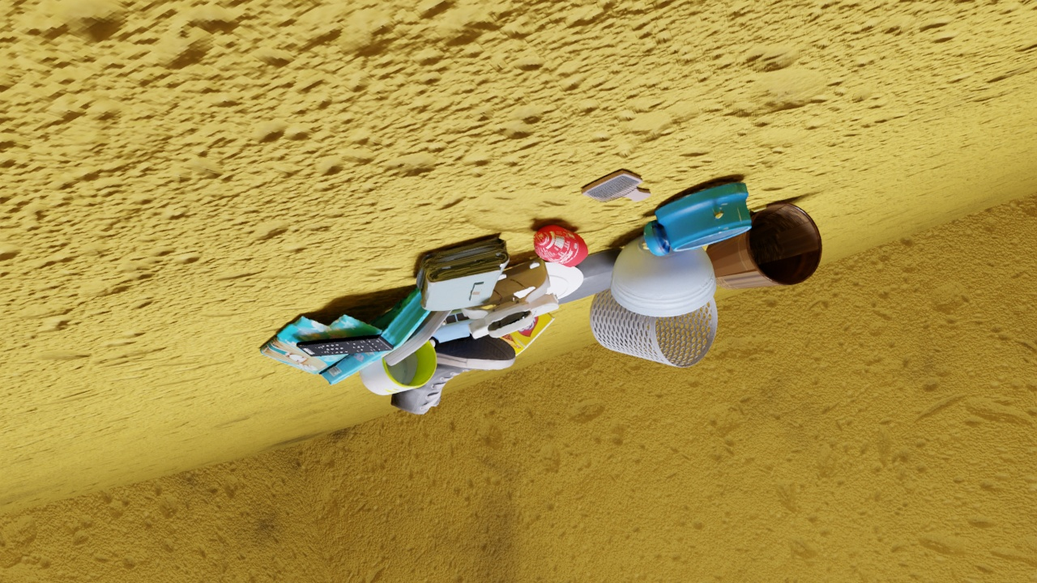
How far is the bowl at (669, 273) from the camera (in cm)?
105.6
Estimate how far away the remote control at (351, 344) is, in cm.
91.0
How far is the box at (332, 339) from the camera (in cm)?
97.9
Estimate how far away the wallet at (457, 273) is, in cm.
85.7
